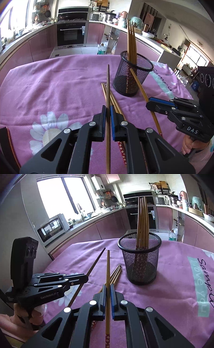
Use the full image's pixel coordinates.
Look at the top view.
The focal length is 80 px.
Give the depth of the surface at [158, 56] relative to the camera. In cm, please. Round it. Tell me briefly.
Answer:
The distance between the lens and the surface at [158, 56] is 64 centimeters.
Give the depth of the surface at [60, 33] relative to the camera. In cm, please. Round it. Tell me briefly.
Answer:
The distance between the lens and the surface at [60, 33] is 155 centimeters.
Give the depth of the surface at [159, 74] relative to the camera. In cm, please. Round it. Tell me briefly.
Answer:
The distance between the lens and the surface at [159, 74] is 36 centimeters.
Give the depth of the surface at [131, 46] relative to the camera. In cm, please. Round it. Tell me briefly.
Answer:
The distance between the lens and the surface at [131, 46] is 20 centimeters.
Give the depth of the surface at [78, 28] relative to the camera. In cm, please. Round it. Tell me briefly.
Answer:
The distance between the lens and the surface at [78, 28] is 167 centimeters.
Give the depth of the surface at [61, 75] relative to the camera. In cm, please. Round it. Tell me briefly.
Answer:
The distance between the lens and the surface at [61, 75] is 22 centimeters.
